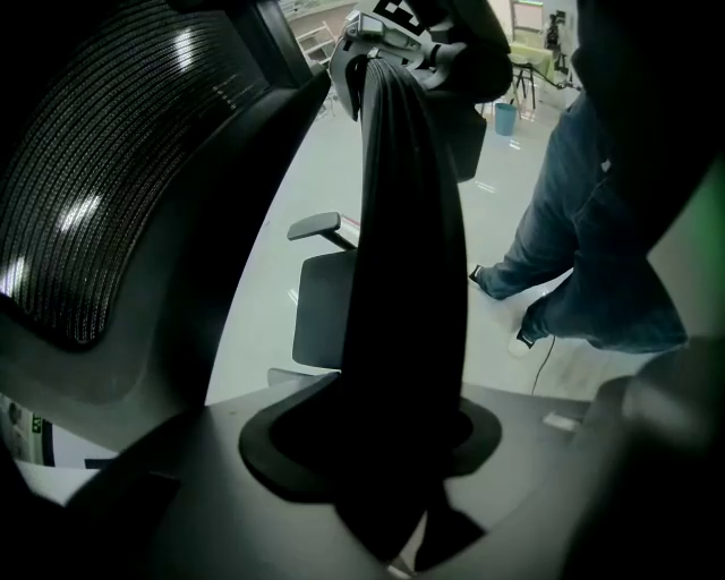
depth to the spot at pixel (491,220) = 37.8 inches.
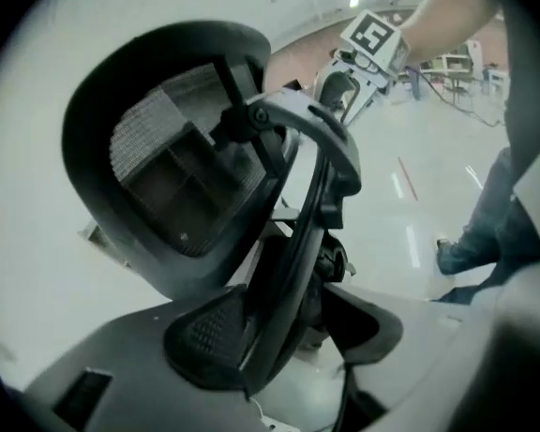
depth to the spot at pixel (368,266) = 34.9 inches.
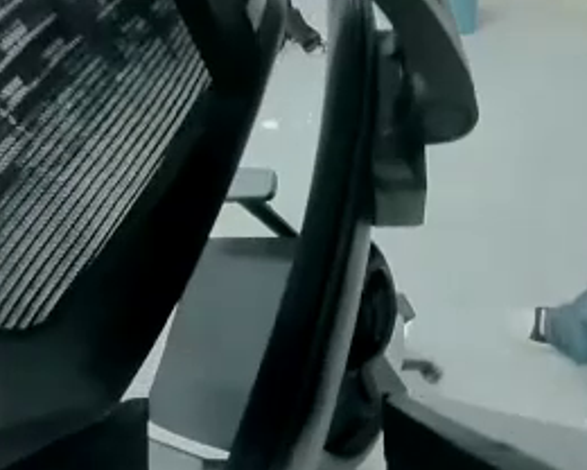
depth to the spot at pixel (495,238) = 42.9 inches.
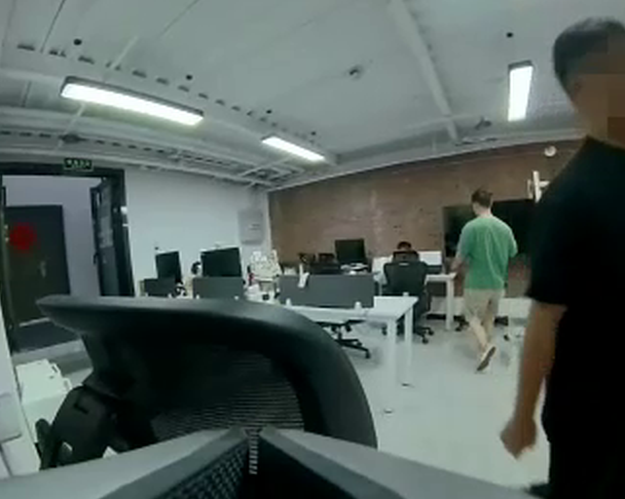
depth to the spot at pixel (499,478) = 48.5 inches.
